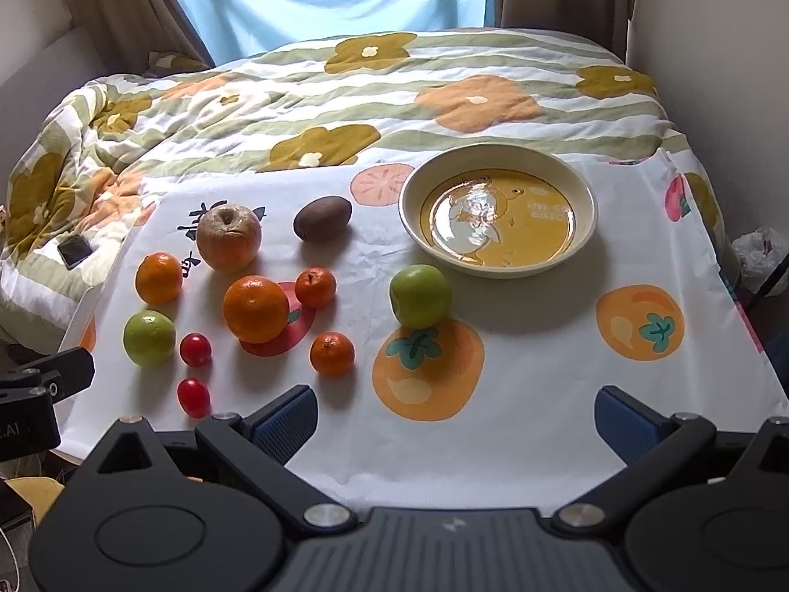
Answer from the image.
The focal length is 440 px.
**Which one is closer to the lens, the green apple at pixel [419, 290] or the bowl, in this image?
Options: the green apple | the bowl**
the green apple

**Tell me how far into the scene the red fruit at pixel [193, 348] sits, measured from the camera.
Options: 0.106m | 0.059m | 0.192m | 0.347m**
0.347m

**Tell me the width of the green apple at pixel [419, 290] in the real world.
Options: 0.050m | 0.083m | 0.139m**
0.050m

